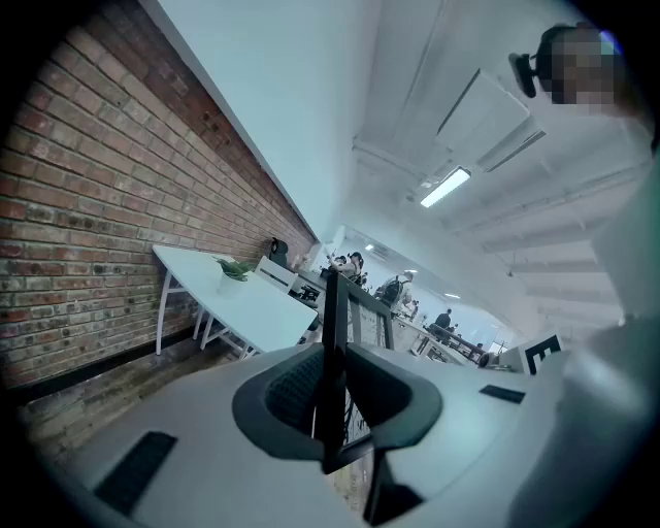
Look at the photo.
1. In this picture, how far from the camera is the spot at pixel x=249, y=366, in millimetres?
69 mm
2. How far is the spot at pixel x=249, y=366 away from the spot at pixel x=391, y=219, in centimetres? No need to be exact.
380 cm
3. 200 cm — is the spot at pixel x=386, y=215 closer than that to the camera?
nope
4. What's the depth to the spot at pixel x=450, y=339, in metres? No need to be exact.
3.04 m
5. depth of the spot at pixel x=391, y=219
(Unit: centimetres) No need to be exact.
340 cm
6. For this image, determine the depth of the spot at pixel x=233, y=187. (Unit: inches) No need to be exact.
33 in
